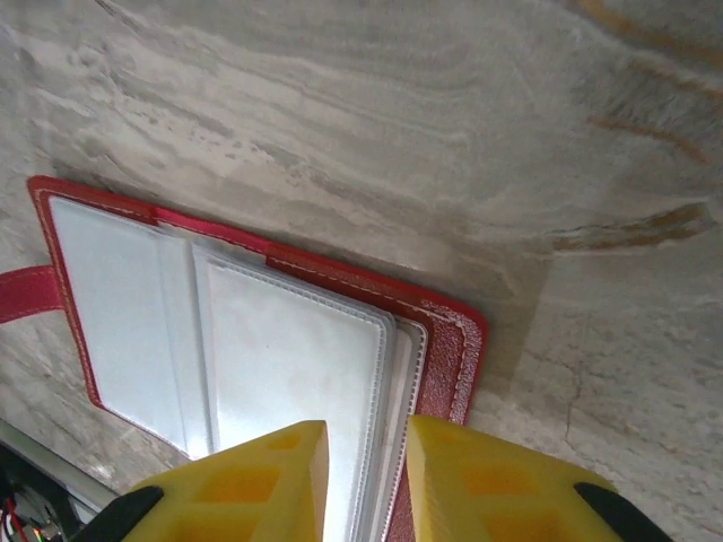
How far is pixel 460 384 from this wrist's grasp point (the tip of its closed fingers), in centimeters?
2.5

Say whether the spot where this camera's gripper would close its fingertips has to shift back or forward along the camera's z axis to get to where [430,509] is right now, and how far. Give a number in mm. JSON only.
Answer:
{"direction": "back", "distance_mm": 29}

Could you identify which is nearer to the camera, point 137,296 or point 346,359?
point 346,359

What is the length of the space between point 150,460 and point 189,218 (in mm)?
145

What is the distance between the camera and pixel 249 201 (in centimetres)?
11.5

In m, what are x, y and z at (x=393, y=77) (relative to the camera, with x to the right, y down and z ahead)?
(0.006, -0.037, 0.084)

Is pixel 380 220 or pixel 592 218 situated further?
pixel 380 220

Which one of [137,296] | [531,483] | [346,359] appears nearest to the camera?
[531,483]

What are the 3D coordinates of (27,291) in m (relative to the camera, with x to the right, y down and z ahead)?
(-0.130, 0.008, 0.170)

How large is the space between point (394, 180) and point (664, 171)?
4.8 centimetres

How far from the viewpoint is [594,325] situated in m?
0.085

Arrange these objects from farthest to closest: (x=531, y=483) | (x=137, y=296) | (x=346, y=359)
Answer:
1. (x=137, y=296)
2. (x=346, y=359)
3. (x=531, y=483)

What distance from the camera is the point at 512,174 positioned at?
8.1 cm

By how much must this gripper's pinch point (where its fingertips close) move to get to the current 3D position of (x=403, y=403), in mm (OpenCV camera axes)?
(9, -3, 15)

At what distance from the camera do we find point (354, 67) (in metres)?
0.087

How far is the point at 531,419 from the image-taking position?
10.0cm

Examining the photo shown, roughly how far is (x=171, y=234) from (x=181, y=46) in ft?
0.166

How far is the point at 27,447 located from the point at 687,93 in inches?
15.60

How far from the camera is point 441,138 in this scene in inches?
3.34

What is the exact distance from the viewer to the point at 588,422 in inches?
3.67

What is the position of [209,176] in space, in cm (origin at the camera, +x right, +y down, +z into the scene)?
(-4.1, -2.5, 11.8)

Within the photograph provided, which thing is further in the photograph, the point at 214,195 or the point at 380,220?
the point at 214,195

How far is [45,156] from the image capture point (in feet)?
0.498

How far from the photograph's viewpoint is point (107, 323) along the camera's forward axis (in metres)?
0.162

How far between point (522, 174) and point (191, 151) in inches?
3.35

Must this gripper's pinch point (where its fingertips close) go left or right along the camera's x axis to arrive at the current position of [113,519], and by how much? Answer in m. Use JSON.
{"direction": "left", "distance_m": 0.033}
